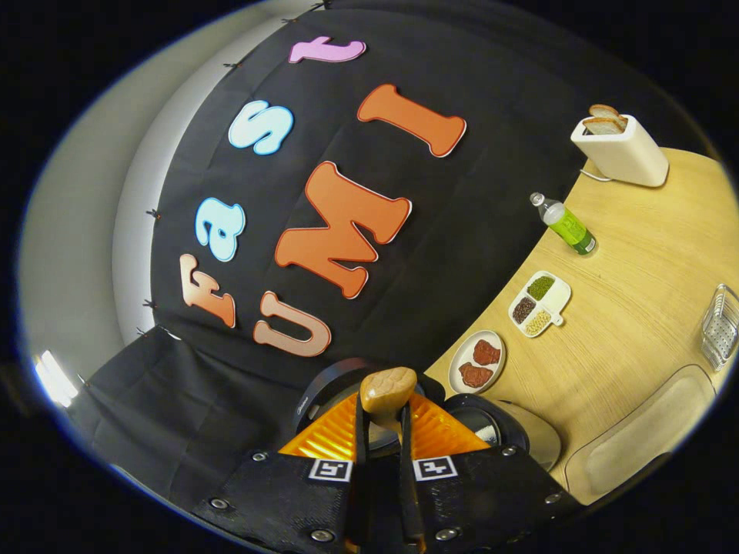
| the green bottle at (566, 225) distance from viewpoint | 37.7 cm |
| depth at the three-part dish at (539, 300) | 50.6 cm |
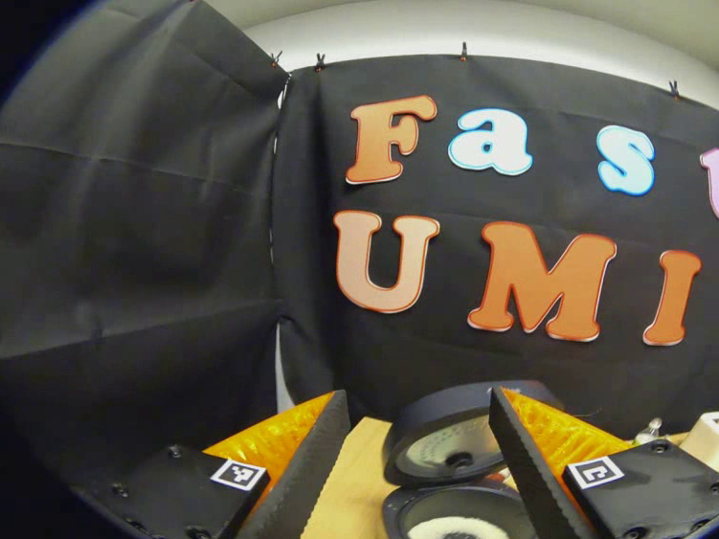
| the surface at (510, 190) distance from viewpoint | 71.9 cm |
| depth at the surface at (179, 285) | 67.8 cm |
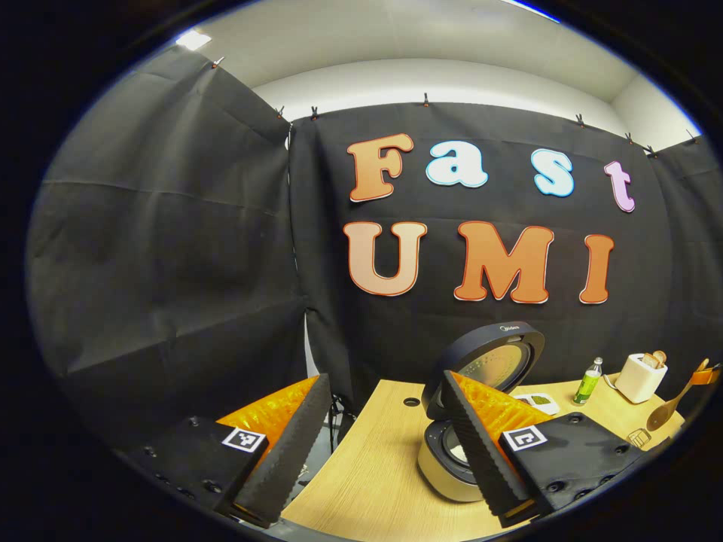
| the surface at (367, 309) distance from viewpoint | 98.3 cm |
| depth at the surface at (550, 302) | 69.2 cm |
